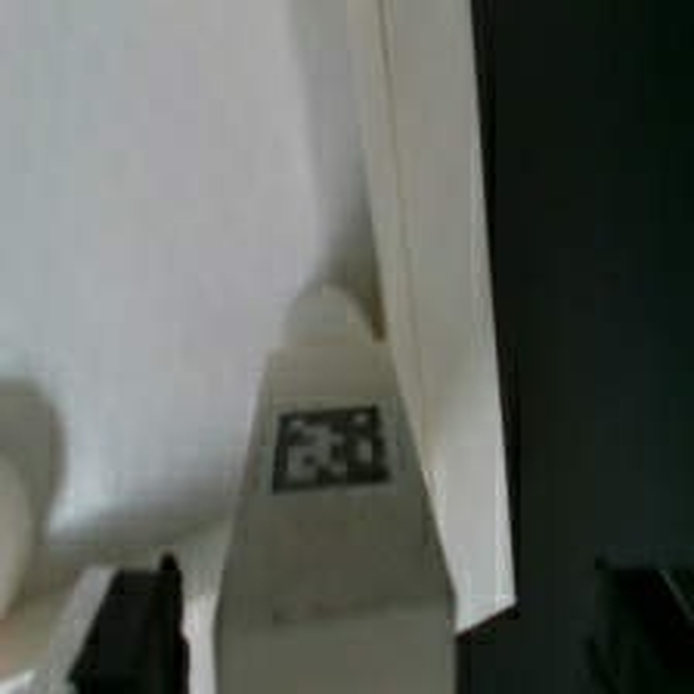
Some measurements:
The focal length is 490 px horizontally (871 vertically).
the spot at pixel <559, 370> observed depth: 0.16 m
the spot at pixel <91, 147> camera depth: 0.14 m
front-most of the spot at pixel <407, 515>, the spot at pixel <212, 398>: the spot at pixel <407, 515>
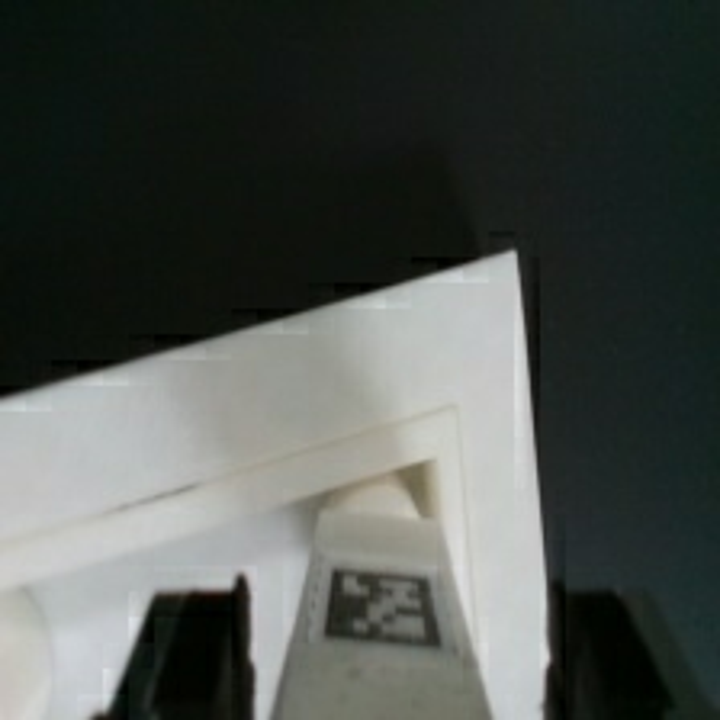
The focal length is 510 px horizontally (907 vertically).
the spot at pixel <14, 30> observed depth: 0.15 m
the spot at pixel <406, 429> camera depth: 0.14 m
